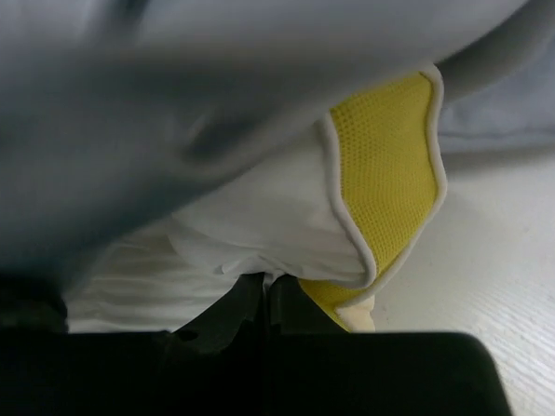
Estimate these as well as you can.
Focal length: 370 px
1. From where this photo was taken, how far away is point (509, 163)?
Point (509, 163) has a depth from the camera of 0.240 m.
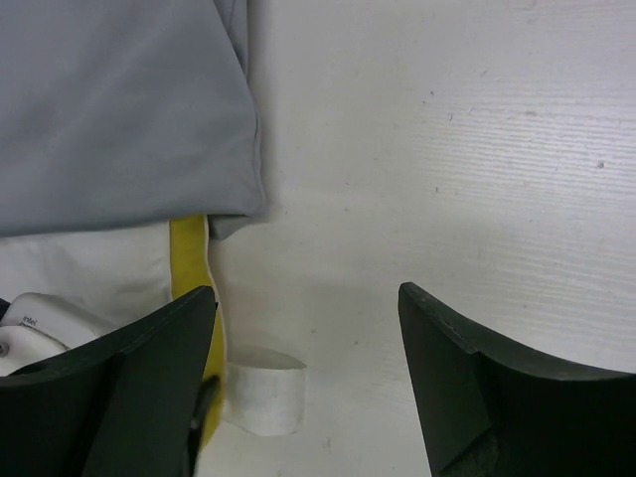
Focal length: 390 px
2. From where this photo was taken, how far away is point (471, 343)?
Point (471, 343) has a depth from the camera of 0.087 m.
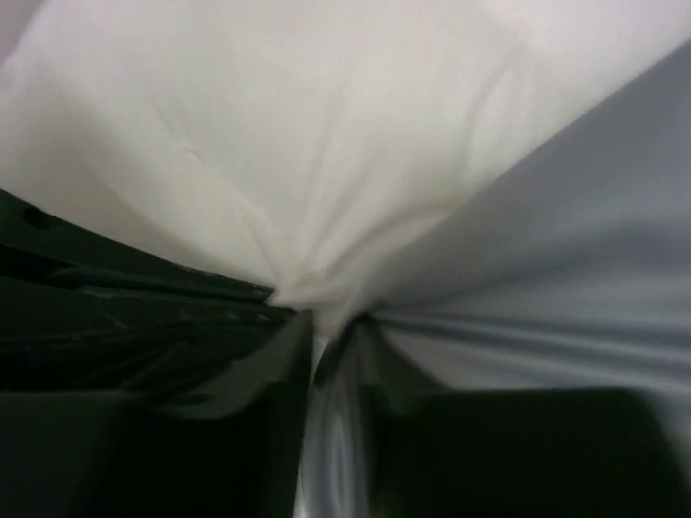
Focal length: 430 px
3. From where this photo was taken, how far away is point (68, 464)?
Point (68, 464) has a depth from the camera of 0.031 m.
